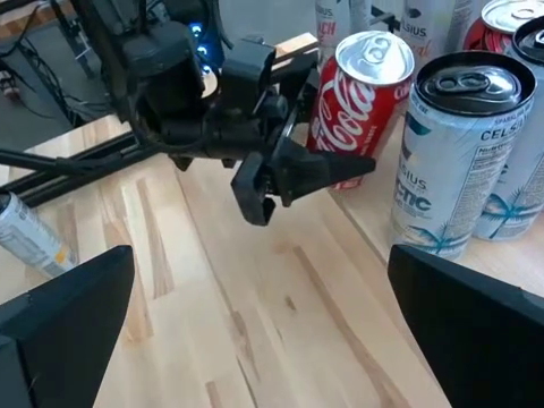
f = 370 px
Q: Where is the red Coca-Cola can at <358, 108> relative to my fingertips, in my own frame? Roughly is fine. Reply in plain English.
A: Getting the fingertips onto the red Coca-Cola can at <358, 108> requires moving 0.07 m right, 0.03 m up and 0.16 m forward.
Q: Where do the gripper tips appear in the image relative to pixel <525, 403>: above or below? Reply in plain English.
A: The gripper tips appear above pixel <525, 403> in the image.
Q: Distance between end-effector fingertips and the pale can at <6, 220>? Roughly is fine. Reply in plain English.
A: The gap between the jaw tips and the pale can at <6, 220> is about 0.44 m.
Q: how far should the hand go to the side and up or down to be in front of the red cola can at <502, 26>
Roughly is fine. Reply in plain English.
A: For a straight-on approach to the red cola can at <502, 26>, shift the end effector 0.18 m right and 0.08 m up.
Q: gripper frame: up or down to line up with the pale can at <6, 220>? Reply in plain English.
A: In the tool frame, pointing straight at the pale can at <6, 220> requires the gripper to move down.
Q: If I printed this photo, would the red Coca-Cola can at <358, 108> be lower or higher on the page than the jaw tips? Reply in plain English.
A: The red Coca-Cola can at <358, 108> is higher in the photo.
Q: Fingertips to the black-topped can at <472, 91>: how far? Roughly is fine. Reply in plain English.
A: The gap between the jaw tips and the black-topped can at <472, 91> is about 0.15 m.
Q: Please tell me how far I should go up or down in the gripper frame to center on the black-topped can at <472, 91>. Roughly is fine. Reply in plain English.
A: The gripper's vertical error to the black-topped can at <472, 91>, expressed in its own frame, is 0.04 m up.
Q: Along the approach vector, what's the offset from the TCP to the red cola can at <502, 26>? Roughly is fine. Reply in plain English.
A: Ignoring sideways offset, the red cola can at <502, 26> is ahead of the fingertips along the approach axis by 0.19 m.
